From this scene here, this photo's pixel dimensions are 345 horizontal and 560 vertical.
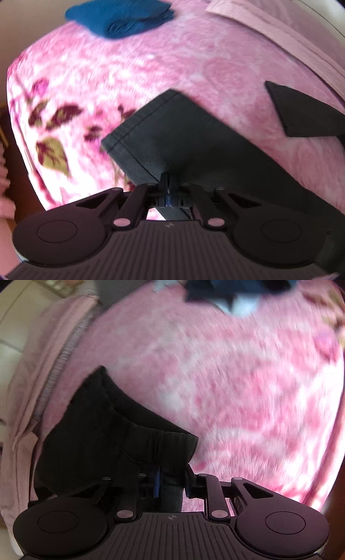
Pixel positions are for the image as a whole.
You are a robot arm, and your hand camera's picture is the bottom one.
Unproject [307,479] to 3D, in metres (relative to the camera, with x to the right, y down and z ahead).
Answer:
(0.146, 0.053, 0.124)

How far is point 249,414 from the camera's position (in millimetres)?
169

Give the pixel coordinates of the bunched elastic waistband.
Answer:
(121, 430)

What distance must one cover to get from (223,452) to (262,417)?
2.35 inches

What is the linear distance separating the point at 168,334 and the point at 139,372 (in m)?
0.094

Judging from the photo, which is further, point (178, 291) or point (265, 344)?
point (178, 291)

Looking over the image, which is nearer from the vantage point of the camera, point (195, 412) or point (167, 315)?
point (195, 412)

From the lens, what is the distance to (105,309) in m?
0.496

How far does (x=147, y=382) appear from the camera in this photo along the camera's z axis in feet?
0.855

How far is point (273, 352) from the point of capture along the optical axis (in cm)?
16.6

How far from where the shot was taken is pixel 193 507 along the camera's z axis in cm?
15.7

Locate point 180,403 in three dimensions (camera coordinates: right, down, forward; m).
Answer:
(0.010, -0.036, 0.218)

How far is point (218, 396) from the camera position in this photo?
7.62 inches

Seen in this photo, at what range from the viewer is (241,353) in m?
0.189

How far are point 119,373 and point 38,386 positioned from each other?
1.719 feet

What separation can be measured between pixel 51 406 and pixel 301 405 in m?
0.706

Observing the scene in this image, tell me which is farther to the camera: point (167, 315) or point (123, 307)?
point (123, 307)

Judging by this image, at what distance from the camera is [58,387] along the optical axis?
0.488 m
